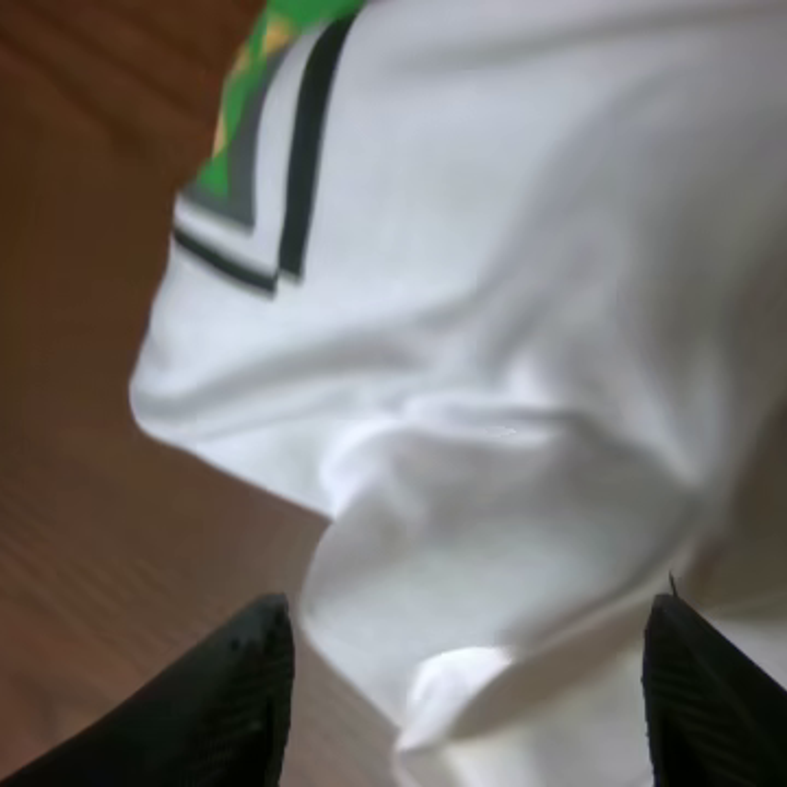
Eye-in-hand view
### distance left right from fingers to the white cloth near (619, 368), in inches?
1.2in to the right

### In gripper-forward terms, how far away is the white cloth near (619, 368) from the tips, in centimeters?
6.9cm

